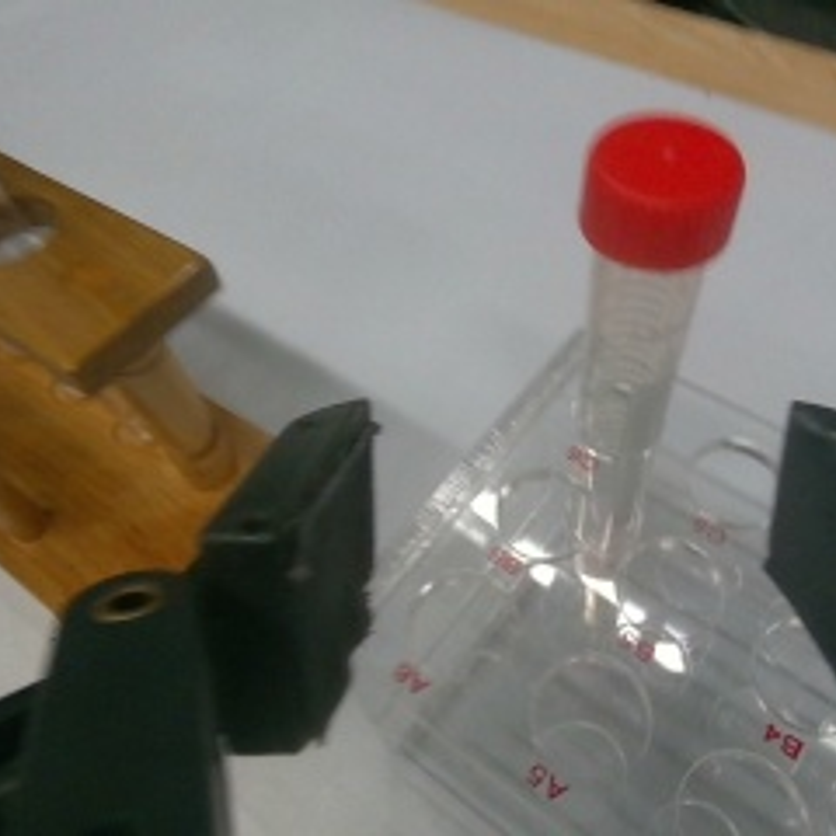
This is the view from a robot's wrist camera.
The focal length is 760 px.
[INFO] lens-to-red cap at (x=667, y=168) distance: 0.095 meters
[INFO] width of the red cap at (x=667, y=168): 0.019 meters
